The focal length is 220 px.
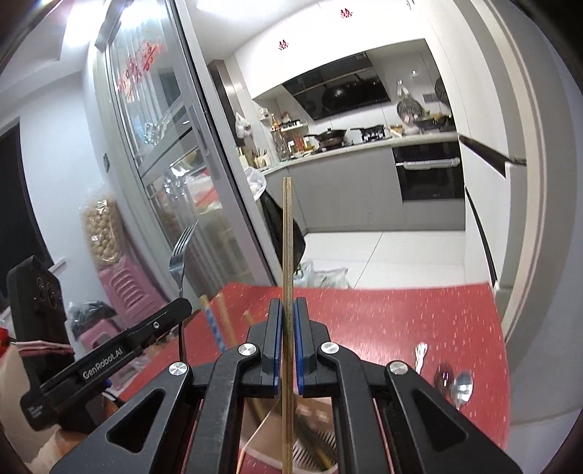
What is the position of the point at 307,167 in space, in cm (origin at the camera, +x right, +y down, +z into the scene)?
(21.1, -78.0, 204.1)

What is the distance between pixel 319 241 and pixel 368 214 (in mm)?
548

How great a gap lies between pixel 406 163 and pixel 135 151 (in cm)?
176.4

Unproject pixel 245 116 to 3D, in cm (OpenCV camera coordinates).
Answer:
(-45.9, -151.2, 220.9)

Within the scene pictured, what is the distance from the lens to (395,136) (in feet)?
5.141

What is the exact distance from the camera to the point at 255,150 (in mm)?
2308

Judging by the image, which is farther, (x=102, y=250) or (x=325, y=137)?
(x=325, y=137)

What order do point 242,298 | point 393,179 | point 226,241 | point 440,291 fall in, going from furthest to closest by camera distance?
point 393,179, point 226,241, point 242,298, point 440,291

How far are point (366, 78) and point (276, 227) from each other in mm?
1829

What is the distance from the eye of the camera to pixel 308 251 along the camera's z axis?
2.078 m

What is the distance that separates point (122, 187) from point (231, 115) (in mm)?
1695

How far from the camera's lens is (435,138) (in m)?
1.222

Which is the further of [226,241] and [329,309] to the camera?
[226,241]

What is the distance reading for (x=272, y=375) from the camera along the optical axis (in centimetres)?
6.8

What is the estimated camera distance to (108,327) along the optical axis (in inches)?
42.89

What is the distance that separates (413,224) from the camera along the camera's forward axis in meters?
1.654

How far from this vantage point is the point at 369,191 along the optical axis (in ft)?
5.836
